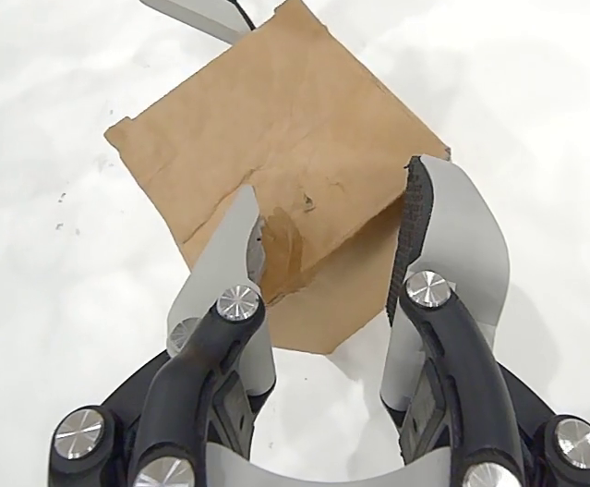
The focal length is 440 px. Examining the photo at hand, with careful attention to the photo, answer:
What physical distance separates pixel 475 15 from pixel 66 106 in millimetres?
290

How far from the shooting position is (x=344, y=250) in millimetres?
126

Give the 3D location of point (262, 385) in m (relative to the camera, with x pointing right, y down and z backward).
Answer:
(-0.007, 0.028, -0.094)

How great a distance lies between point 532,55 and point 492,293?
16.9 centimetres

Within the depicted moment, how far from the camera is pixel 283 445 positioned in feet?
0.643

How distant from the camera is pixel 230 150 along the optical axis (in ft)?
0.453

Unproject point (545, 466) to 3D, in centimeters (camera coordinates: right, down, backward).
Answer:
(3.8, 3.5, -6.8)

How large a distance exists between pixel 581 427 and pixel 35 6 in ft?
1.661

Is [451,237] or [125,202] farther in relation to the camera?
[125,202]

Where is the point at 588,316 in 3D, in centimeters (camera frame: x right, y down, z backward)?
(10.8, 2.9, -16.0)

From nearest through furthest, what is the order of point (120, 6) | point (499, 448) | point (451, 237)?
1. point (499, 448)
2. point (451, 237)
3. point (120, 6)

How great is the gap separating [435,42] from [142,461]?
226 millimetres

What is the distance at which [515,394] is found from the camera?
0.080 metres

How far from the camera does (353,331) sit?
7.44 inches

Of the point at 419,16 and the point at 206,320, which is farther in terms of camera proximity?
the point at 419,16

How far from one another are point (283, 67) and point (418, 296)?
93 mm

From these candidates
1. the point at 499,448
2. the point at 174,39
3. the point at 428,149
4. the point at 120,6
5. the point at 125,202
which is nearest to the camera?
the point at 499,448

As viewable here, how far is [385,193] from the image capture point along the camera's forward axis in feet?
0.399

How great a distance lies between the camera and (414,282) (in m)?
0.082

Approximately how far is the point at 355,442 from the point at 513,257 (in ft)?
0.317

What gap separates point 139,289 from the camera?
25.4 centimetres

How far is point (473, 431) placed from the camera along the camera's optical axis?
64 mm

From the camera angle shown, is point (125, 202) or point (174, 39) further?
point (174, 39)
